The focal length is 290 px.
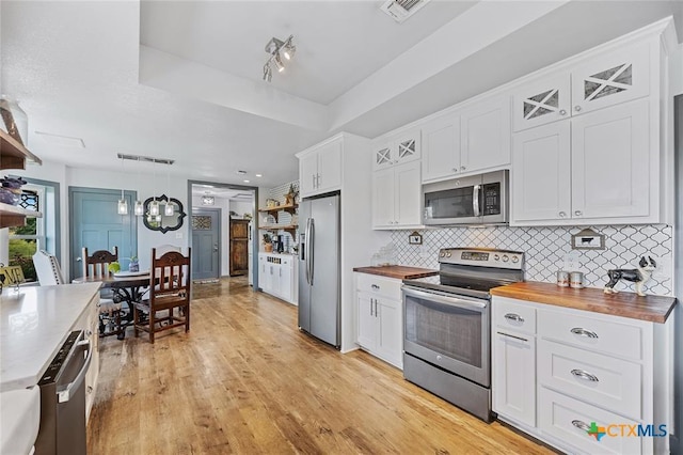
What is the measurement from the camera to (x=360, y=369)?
2.87m

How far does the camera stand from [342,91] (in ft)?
9.66

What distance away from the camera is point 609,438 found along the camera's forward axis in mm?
1531

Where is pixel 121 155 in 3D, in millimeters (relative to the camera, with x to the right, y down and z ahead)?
(-3312, -1083, 4312)

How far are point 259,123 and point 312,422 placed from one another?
272cm

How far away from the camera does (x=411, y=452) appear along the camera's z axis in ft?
5.79

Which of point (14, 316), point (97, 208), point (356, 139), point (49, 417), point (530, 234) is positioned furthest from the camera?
point (97, 208)

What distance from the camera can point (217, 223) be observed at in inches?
341

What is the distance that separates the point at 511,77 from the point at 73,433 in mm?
3242

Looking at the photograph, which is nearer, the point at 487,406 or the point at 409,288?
the point at 487,406

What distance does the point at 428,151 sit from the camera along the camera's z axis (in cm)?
283

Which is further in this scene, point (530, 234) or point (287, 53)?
point (530, 234)

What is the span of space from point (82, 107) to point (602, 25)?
398 centimetres

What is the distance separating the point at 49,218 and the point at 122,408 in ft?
13.9

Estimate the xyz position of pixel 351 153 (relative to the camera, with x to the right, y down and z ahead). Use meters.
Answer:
(0.12, -0.87, 3.38)

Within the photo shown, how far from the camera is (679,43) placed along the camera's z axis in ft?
5.71

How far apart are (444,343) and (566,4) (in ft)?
7.38

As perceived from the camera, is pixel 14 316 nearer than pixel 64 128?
Yes

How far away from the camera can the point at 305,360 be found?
10.0 ft

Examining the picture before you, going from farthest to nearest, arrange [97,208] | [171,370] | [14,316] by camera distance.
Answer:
[97,208], [171,370], [14,316]

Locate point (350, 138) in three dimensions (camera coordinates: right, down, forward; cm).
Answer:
(11, -104, 336)

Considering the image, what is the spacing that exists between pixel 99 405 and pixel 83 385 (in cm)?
107

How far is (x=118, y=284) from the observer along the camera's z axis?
3.63 m
